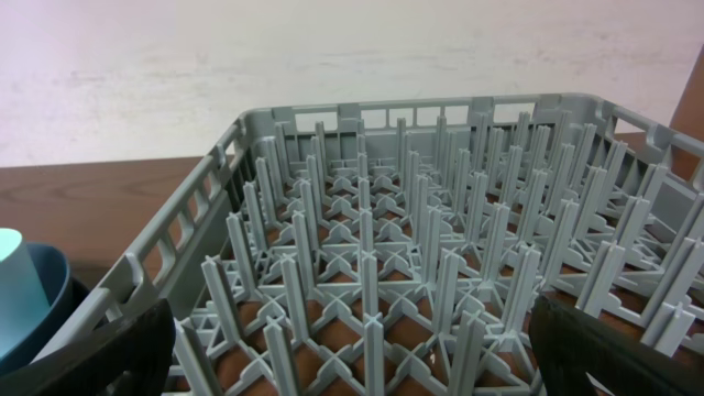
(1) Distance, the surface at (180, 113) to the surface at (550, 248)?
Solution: Just about 0.558 m.
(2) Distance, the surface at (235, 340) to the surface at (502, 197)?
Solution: Just about 0.316 m.
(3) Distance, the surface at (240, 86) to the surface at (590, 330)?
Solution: Just about 0.573 m.
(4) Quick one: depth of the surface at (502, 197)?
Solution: Roughly 0.409 m from the viewpoint.
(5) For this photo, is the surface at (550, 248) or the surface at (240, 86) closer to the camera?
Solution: The surface at (550, 248).
